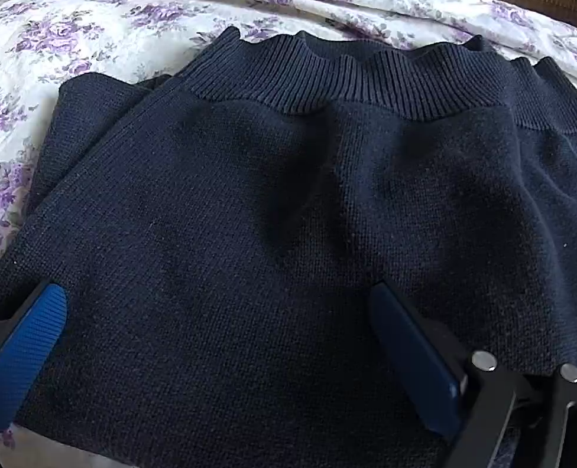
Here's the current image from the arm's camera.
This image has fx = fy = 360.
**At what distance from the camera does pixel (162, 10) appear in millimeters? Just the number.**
229

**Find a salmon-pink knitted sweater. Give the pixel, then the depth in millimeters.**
Not found

